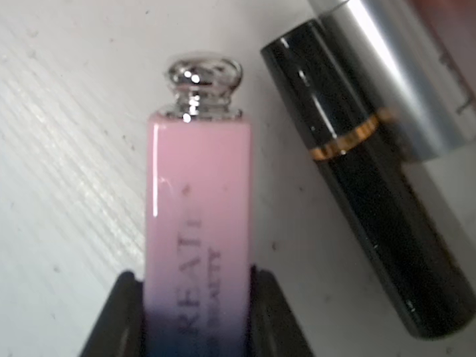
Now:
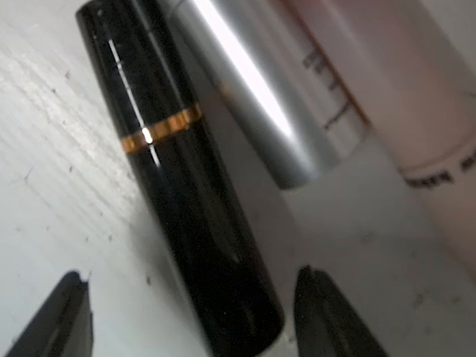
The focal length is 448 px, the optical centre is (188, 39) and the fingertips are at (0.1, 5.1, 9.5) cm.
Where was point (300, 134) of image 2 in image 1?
[435, 116]
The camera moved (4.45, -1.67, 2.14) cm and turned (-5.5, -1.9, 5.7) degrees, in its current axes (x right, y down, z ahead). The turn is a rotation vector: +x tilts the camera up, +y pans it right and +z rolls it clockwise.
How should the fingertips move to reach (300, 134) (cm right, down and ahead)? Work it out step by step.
Match in image 1: (435, 116)
Lens distortion: small
With the camera's turn undone = (435, 116) rotated by (5.5, 1.9, -5.7) degrees = (457, 48)
Disparity in x = 457 - 300 = 157 px
Pixels from centre = 457 - 188 = 269 px
Depth = (focal length * move right - pixels from centre * move ahead) / disparity = (448 * 4.45 - 269 * 2.14) / 157 = (1993.6 - 575.66) / 157 = 1417.94 / 157 = 9.0 cm
Right of the camera = (x - centre x) * depth / focal length = (300 - 188) * 9.0 / 448 = 2.2 cm
Down from the camera = (y - centre y) * depth / focal length = (134 - 39) * 9.0 / 448 = 1.9 cm
Offset = (right, down, depth) - fingertips = (2.2, 1.9, 9.0) - (0.1, 5.1, 9.5) = (2.1, -3.2, -0.5) cm
Between the fingers? no
